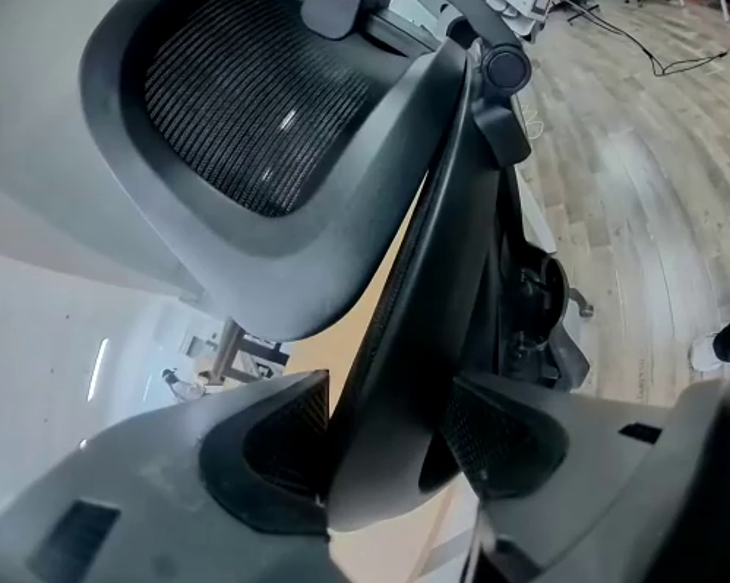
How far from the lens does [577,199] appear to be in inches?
31.79

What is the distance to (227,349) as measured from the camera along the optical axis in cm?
99.3

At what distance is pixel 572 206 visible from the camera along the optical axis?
0.824 metres

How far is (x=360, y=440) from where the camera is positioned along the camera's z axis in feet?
0.315

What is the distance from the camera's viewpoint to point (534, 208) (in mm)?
718

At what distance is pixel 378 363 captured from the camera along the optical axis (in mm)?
97
